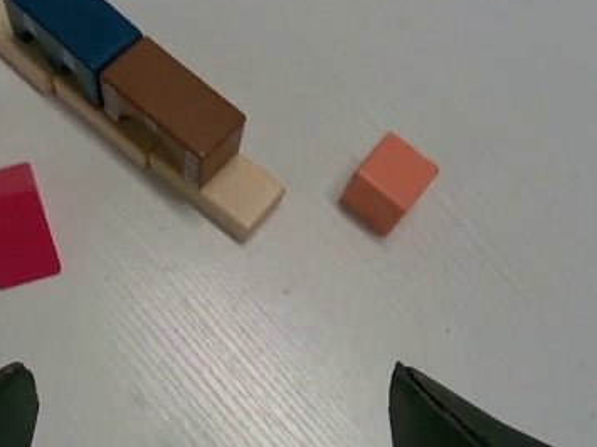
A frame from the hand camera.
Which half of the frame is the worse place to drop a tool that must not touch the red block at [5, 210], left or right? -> left
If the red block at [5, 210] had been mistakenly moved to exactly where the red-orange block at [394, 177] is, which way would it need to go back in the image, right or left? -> left
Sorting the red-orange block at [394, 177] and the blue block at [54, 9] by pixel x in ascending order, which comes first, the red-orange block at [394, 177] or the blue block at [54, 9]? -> the blue block
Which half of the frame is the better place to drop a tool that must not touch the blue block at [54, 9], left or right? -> right
